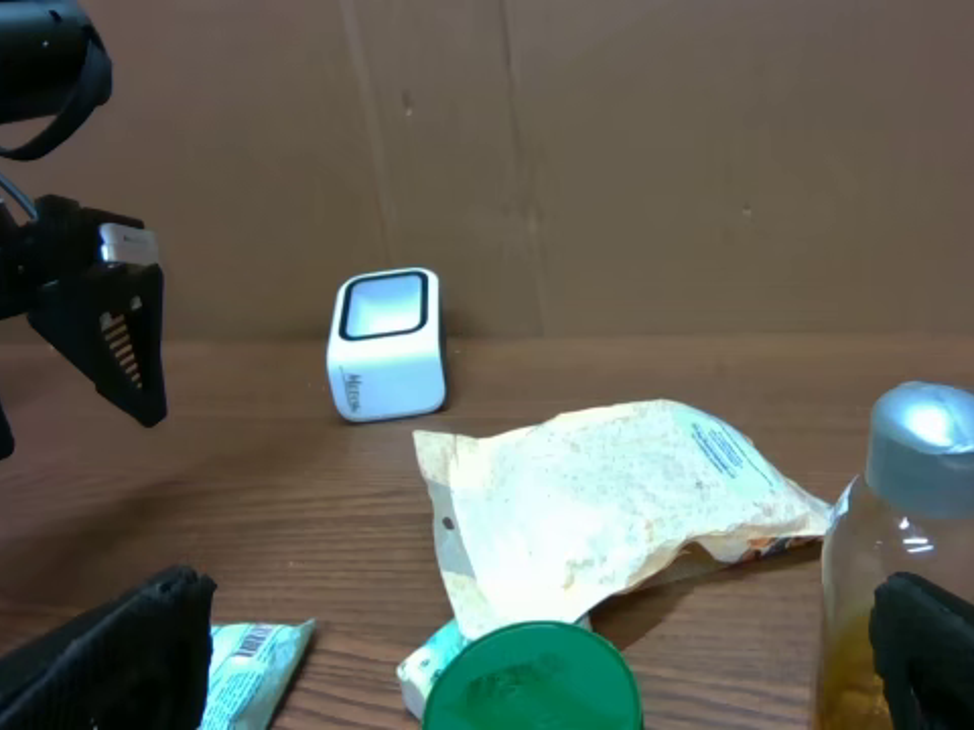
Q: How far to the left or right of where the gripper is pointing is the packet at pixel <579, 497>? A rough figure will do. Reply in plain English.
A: Lining my fingers up with the packet at pixel <579, 497> takes a sideways move of 10 mm to the right.
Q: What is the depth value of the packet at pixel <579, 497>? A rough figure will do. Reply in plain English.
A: The z-distance from the camera to the packet at pixel <579, 497> is 339 mm.
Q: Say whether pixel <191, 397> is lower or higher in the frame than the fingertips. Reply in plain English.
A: In the frame, pixel <191, 397> appears higher than the fingertips.
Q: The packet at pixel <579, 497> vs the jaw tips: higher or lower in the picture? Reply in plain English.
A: The packet at pixel <579, 497> is higher in the picture.
